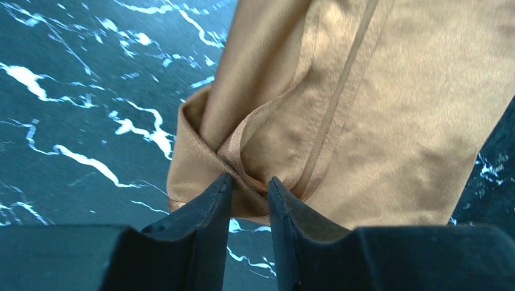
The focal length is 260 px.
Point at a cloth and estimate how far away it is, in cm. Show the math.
Position in the image: (353, 103)
Opposite edges: (178, 114), (501, 114)
Apparent size = 501 - 178 = 323 px
Real size ≈ 18.0 cm
Distance = focal length · real size / apparent size = 260 · 18.0 / 323 = 14.5 cm
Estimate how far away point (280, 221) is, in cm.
8.5
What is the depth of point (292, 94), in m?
0.15
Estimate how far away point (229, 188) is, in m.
0.13
